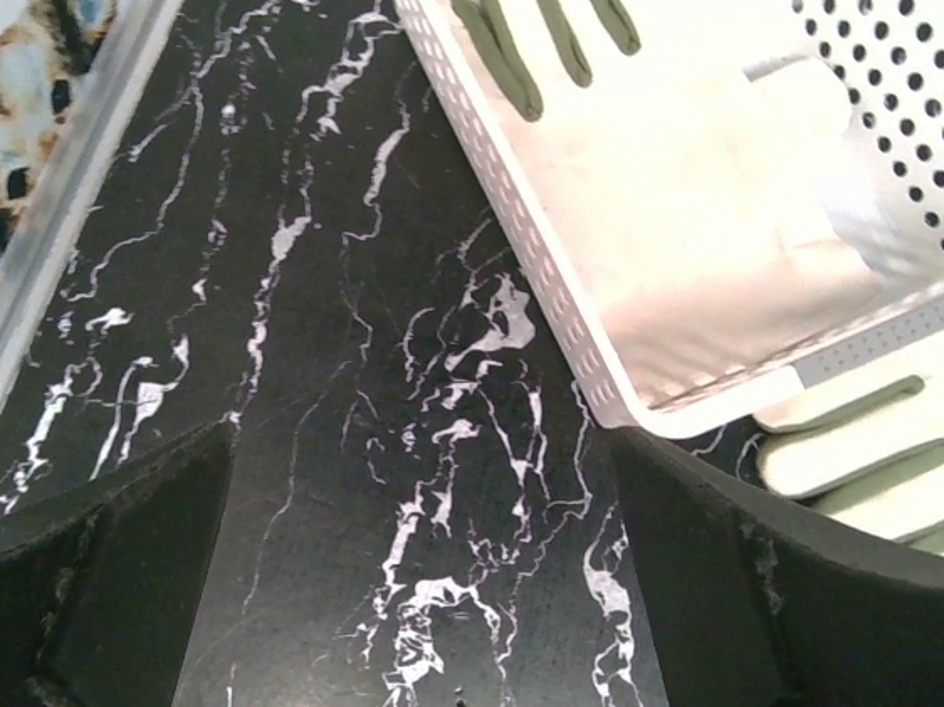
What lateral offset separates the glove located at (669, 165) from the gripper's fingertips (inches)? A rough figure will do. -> Right by 5 inches.
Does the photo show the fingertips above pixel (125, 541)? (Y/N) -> Y.
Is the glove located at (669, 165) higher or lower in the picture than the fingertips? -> Higher.
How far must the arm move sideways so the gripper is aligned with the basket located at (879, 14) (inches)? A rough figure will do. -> Right by 8 inches.
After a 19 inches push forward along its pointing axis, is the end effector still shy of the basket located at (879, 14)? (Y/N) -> N.
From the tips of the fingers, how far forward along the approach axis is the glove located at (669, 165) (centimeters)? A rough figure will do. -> 20 centimeters.
